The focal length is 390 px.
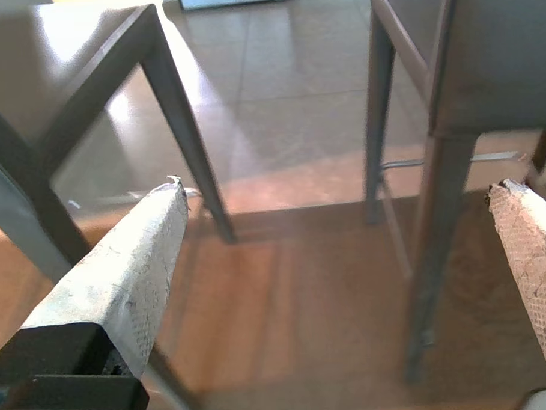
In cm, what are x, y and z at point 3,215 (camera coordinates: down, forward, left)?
(0.9, 35.5, 23.1)

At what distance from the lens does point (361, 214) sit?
1054 mm

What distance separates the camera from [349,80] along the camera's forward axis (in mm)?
1554

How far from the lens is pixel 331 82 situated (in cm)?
156.9

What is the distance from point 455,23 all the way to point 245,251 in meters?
0.797

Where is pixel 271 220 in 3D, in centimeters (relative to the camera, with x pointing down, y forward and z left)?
(4.5, 108.7, 0.1)

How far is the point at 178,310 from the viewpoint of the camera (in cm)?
91.8

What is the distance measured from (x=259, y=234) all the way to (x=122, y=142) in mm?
700

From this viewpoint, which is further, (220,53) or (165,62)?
(220,53)

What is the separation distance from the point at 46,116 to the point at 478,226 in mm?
936

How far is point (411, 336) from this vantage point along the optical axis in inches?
24.07

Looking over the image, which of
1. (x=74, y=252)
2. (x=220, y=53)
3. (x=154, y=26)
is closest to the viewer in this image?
(x=74, y=252)

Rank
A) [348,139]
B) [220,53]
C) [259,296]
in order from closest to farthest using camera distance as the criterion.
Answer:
[259,296] < [348,139] < [220,53]

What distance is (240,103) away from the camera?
1.561 m

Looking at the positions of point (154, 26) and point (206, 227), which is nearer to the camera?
point (154, 26)

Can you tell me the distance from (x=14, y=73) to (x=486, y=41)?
48.4 centimetres

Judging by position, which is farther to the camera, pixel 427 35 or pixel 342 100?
pixel 342 100

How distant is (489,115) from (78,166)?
1.317m

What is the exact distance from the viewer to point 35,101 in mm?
407

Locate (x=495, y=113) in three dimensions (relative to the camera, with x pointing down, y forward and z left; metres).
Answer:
(-0.082, 0.336, -0.201)

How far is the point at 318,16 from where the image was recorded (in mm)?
2089

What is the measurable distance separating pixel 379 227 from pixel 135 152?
0.869 metres

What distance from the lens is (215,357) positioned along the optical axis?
0.822 metres
